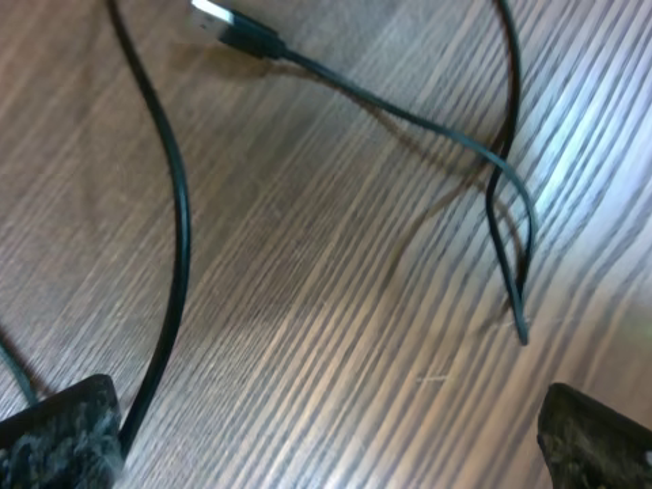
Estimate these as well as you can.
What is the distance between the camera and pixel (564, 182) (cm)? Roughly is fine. 20
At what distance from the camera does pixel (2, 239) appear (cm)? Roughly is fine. 15
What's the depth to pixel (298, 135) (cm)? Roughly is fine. 17
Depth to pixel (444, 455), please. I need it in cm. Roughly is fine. 19
